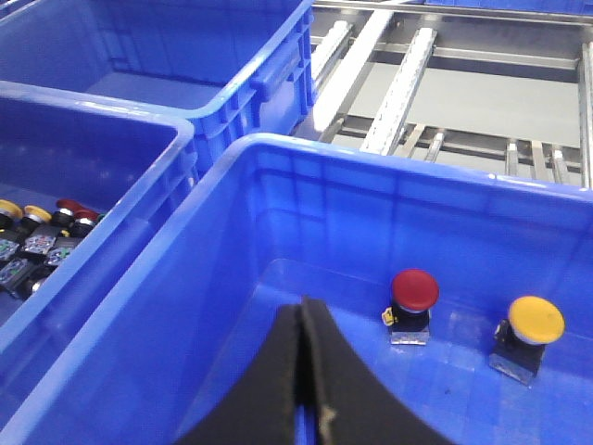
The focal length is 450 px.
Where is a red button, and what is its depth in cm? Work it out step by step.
Pixel: (414, 287)
Edges: (392, 290), (438, 290)
Apparent span = 438 - 392 = 46 px
Real span ≈ 3.5 cm
Distance from the camera = focal length · real span / apparent span = 450 · 3.5 / 46 = 34.2 cm
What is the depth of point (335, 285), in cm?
45.1
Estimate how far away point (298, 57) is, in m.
0.584
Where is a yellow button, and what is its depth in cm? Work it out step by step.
Pixel: (536, 320)
Edges: (536, 297), (536, 343)
Apparent span = 343 - 297 = 46 px
Real span ≈ 3.4 cm
Distance from the camera = focal length · real span / apparent span = 450 · 3.4 / 46 = 33.3 cm
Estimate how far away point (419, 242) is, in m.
0.386
